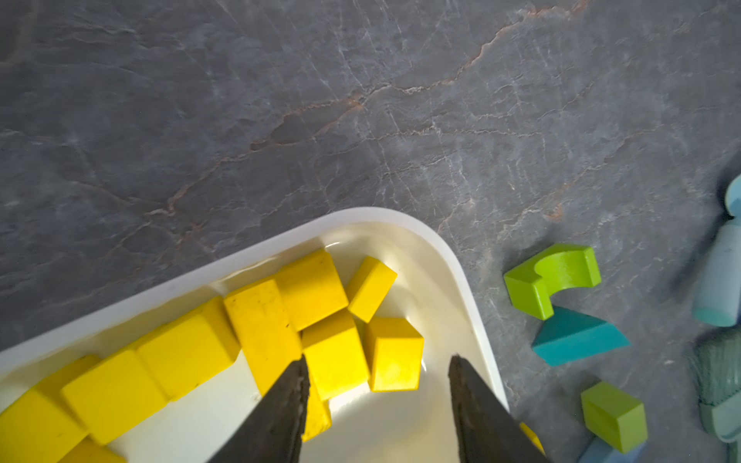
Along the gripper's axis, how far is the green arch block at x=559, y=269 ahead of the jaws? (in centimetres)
Estimated 10.3 centimetres.
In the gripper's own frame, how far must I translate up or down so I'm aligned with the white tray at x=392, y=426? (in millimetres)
The TCP, moving up or down in the gripper frame to center on the white tray at x=392, y=426, needs to go 108 millimetres down.
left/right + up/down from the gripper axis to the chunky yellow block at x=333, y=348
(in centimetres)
It's 2.2 centimetres to the left and 2.9 centimetres down.
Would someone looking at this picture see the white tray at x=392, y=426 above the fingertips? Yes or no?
No.
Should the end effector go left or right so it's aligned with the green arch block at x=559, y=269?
Right.
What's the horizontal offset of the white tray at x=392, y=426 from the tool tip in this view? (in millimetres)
Maybe 13 millimetres to the right.
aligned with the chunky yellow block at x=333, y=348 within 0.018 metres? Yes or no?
No
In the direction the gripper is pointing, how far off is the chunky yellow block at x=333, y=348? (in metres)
0.035 metres from the fingertips.
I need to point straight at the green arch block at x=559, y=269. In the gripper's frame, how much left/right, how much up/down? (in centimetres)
To center the green arch block at x=559, y=269 on the tool axis, the gripper moves 14.3 centimetres to the right and 2.9 centimetres down.
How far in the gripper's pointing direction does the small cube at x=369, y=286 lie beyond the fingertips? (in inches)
2.1 inches in the pointing direction.
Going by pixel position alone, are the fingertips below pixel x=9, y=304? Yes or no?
Yes.
